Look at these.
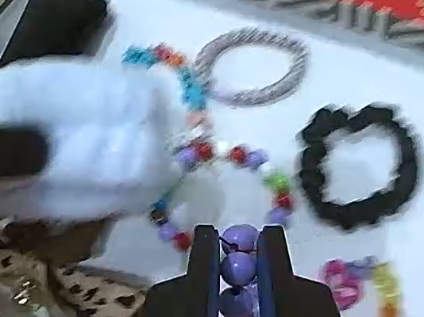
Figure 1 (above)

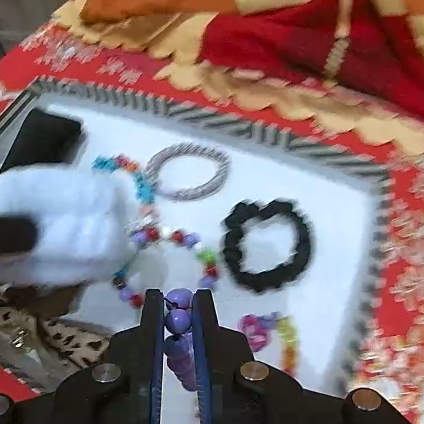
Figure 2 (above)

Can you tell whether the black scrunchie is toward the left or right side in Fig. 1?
Right.
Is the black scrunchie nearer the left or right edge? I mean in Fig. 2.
Right.
